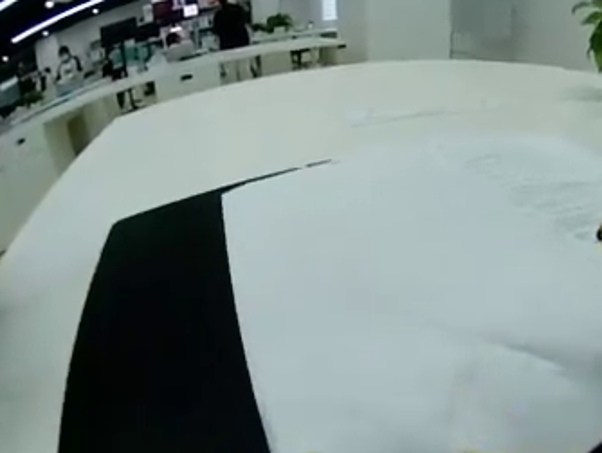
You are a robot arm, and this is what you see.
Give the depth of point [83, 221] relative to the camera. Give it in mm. Its depth is about 350mm.
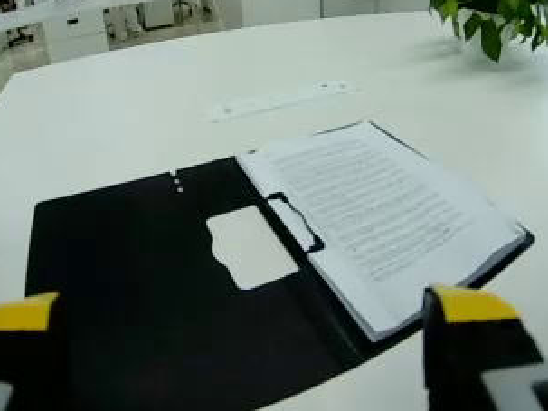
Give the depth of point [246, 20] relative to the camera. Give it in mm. Its depth is about 2659mm.
